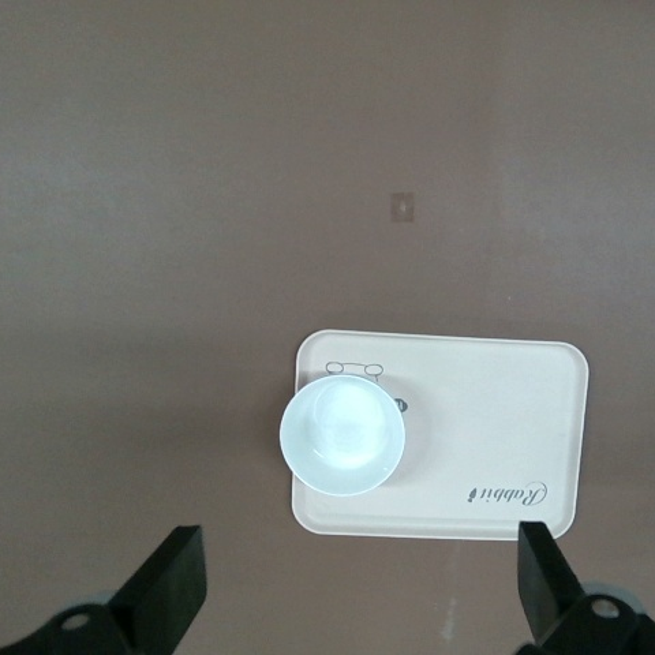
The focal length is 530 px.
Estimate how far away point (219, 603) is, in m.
0.578
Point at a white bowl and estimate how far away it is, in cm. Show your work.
Location: (343, 429)
Edge pixels: (280, 435), (404, 435)
Apparent size = 404 - 280 = 124 px
Actual size: about 12.0 cm
Depth = focal length * actual size / apparent size = 530 * 12.0 / 124 = 51.3 cm
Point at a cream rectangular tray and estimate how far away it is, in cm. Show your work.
Location: (494, 415)
Edge pixels: (436, 536), (443, 337)
Apparent size = sqrt((443 - 436)^2 + (536 - 337)^2) = 199 px
Actual size: about 21.8 cm
Depth = focal length * actual size / apparent size = 530 * 21.8 / 199 = 58.1 cm
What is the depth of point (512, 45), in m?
0.527
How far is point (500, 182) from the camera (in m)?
0.541
